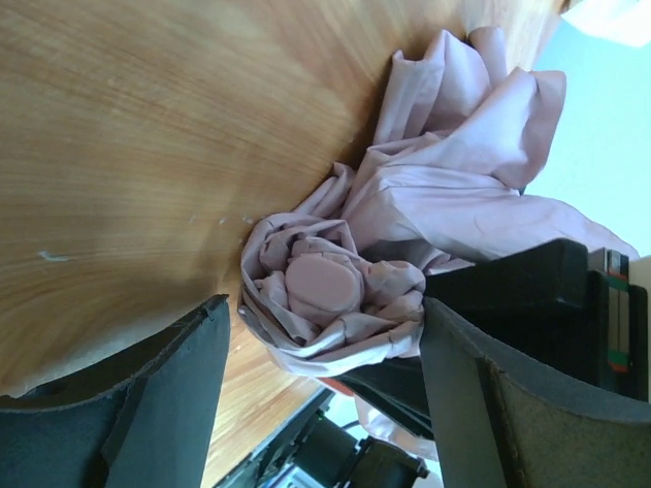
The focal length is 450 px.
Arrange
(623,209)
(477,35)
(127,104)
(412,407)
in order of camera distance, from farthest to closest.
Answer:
(623,209) > (477,35) > (412,407) > (127,104)

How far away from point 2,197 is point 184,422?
0.196ft

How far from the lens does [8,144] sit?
6.5cm

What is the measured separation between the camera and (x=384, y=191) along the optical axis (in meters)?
0.166

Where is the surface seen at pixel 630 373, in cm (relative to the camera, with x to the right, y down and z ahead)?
(8.8, 3.8, 12.7)

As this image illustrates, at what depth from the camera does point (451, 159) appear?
0.181 metres

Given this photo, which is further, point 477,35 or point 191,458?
point 477,35

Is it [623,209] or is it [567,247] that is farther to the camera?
[623,209]

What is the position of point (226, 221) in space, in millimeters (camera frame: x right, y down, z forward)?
(-29, -7, 132)

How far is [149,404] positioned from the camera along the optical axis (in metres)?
0.080

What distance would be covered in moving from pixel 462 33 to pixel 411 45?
76 millimetres

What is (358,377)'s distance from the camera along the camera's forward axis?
0.569ft

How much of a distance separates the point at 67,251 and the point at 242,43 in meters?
0.056

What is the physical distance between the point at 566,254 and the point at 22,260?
0.140 metres

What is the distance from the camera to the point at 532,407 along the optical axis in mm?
68

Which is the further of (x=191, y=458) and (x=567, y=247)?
(x=567, y=247)

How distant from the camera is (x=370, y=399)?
0.658 feet

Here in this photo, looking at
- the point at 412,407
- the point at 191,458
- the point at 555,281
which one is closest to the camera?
the point at 191,458

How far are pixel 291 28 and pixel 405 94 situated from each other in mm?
79

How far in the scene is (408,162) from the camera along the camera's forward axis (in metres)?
0.174

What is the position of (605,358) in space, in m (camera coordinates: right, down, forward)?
(0.080, 0.033, 0.125)

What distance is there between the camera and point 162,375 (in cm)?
8.6

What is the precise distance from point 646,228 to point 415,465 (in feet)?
1.657
